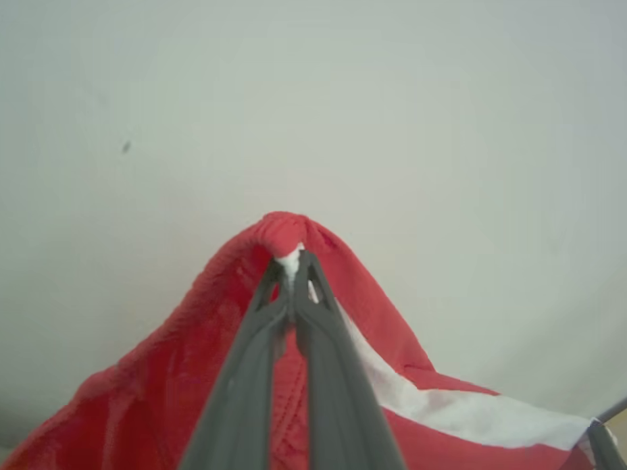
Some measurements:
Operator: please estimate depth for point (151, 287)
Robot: Close to 11.1 in.
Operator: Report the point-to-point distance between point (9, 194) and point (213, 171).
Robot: Close to 5.7 in.
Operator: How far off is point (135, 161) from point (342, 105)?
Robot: roughly 7.5 in
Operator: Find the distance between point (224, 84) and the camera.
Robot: Roughly 9.1 in from the viewpoint.
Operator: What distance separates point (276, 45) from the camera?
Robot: Depth: 9.8 in.
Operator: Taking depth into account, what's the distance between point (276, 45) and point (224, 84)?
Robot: Roughly 2.1 in in a straight line.
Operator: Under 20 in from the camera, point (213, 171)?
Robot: Yes
